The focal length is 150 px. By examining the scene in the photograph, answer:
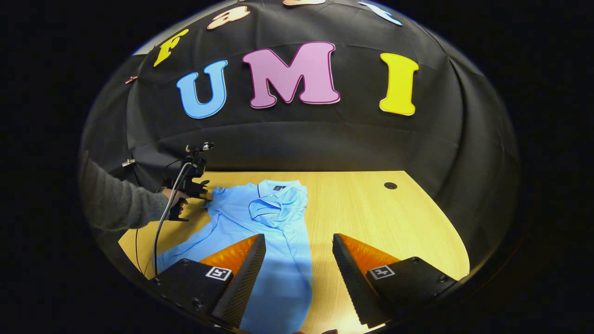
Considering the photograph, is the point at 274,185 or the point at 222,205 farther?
the point at 274,185

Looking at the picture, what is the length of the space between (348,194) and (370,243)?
22.3cm

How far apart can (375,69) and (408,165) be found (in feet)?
1.624

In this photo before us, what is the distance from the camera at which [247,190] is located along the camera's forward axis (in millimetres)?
564

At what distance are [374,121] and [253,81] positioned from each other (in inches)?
19.28

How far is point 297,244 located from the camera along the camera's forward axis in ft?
0.970

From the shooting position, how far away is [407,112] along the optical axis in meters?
0.419

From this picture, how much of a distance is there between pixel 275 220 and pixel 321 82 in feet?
1.701

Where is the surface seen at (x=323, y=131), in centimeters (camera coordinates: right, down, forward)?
(10.0, -17.3, 54.7)

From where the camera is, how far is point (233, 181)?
648mm

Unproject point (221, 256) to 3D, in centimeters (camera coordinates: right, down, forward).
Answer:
(-6.2, 7.9, 9.0)

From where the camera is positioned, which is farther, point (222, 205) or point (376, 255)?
point (222, 205)

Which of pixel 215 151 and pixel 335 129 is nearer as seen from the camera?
pixel 335 129

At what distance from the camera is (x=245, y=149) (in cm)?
64.8

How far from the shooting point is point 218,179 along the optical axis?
2.258ft

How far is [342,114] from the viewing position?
493mm

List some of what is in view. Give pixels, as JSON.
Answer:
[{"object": "cable", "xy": [157, 240]}, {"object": "grey sleeve", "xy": [116, 202]}]

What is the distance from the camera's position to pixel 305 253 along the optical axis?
27.0 cm
